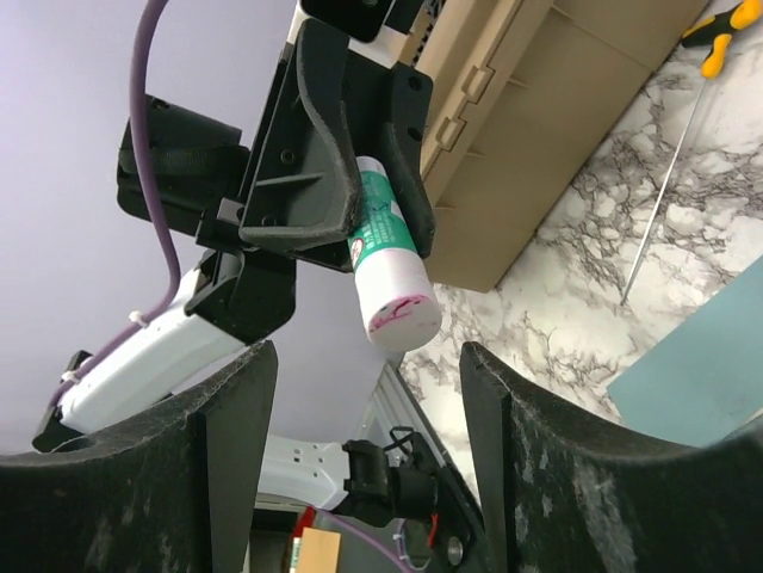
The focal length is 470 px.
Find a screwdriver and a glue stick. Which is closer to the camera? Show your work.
Screwdriver: pixel (713, 32), depth ≈ 39.1 cm
Glue stick: pixel (398, 303), depth ≈ 11.2 cm
Depths: 11.2 < 39.1
Answer: glue stick
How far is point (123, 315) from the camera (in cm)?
72.3
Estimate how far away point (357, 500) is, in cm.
54.7
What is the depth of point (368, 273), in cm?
12.2
